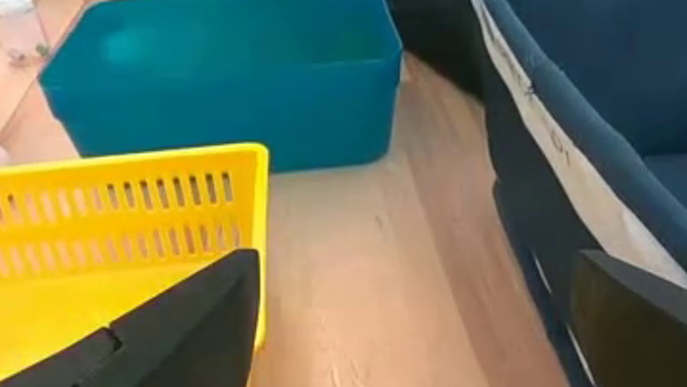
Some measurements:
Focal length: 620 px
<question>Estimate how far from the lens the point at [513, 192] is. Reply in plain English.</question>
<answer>Looks like 10.2 inches.</answer>
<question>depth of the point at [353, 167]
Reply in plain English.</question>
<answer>It's 13.8 inches away.</answer>
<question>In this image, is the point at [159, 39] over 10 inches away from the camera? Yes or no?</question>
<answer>Yes</answer>
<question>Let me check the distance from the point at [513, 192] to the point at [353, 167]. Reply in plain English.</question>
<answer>It's about 4.5 inches.</answer>
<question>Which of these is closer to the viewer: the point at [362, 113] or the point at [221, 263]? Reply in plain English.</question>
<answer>Should be the point at [221, 263].</answer>
